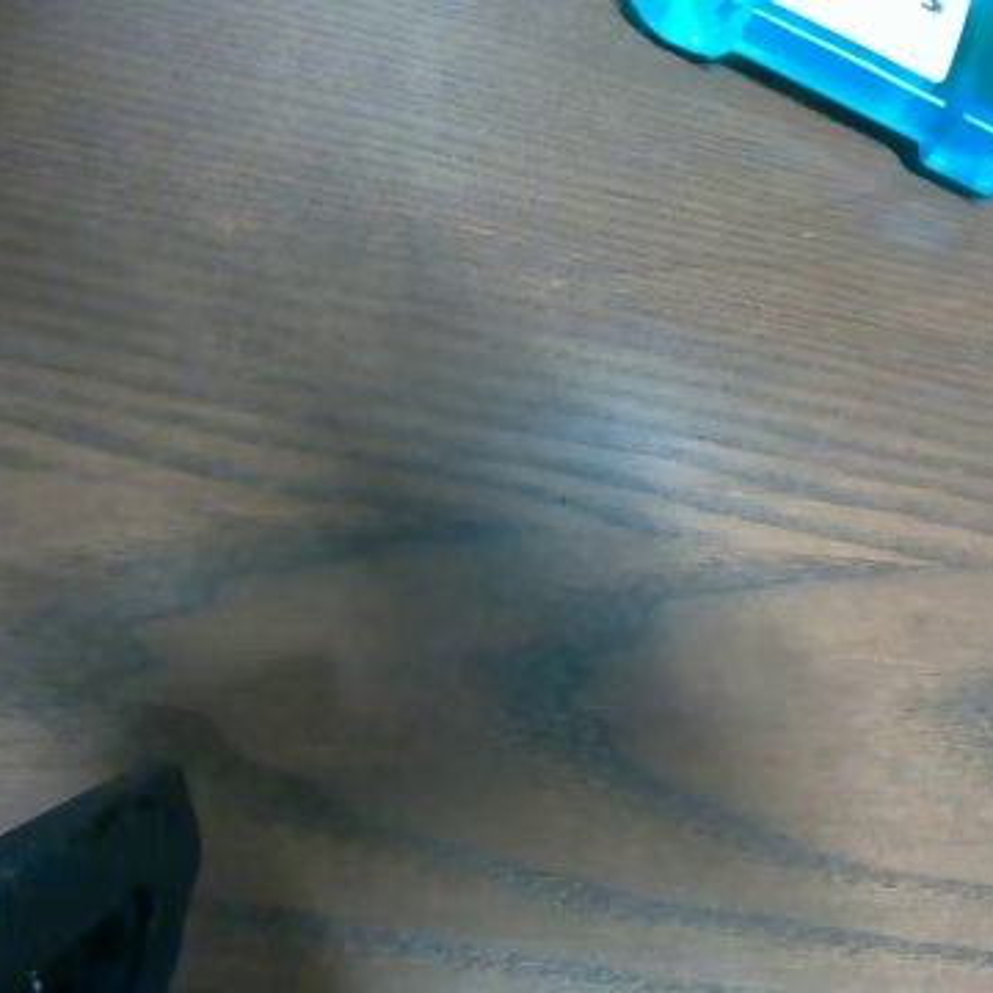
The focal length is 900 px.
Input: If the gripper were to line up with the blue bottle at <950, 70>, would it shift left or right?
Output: From what I can see, right.
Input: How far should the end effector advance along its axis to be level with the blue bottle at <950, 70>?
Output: That'd be 20.7 cm.
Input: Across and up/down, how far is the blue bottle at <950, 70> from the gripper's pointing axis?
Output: Shift 9.4 cm right and 7.0 cm up.
